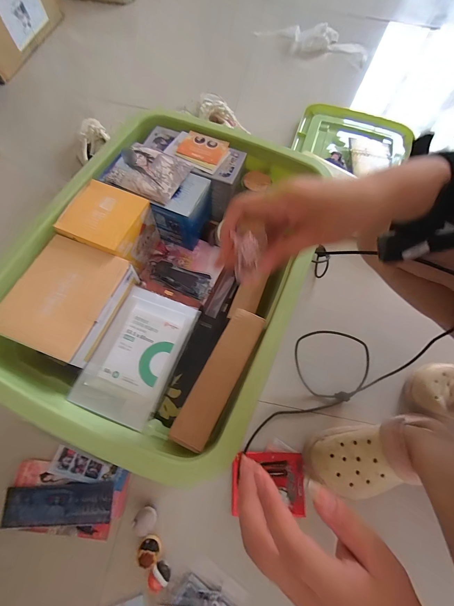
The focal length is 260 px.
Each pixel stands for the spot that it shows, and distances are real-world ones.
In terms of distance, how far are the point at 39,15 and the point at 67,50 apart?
105 millimetres

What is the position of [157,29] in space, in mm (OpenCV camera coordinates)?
(-322, -1262, 1214)

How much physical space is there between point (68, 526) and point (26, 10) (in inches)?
57.54

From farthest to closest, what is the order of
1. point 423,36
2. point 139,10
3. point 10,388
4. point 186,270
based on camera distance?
point 423,36
point 139,10
point 186,270
point 10,388

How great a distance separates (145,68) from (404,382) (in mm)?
1694

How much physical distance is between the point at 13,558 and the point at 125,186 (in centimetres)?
62.2

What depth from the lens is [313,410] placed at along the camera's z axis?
0.523 meters

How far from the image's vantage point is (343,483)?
42.5 centimetres

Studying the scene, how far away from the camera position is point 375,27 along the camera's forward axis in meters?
1.390

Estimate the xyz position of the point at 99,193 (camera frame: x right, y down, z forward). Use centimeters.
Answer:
(-17.4, -14.9, 35.9)

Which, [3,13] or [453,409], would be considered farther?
[3,13]

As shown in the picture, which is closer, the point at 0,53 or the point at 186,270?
the point at 186,270

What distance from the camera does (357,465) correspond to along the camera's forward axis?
1.402ft

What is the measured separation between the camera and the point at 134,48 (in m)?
1.242

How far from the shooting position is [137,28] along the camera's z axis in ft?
3.868

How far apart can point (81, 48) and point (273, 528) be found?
156.9 cm

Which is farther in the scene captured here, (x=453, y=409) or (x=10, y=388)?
(x=453, y=409)

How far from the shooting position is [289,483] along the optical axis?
0.464m

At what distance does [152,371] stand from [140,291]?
0.352 feet

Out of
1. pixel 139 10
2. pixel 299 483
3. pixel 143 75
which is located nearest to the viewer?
pixel 299 483

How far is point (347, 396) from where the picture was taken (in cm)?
51.9

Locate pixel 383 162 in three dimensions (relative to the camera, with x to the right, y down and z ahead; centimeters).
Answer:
(45.2, -40.5, 75.7)

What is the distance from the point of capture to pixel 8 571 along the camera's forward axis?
41.9cm
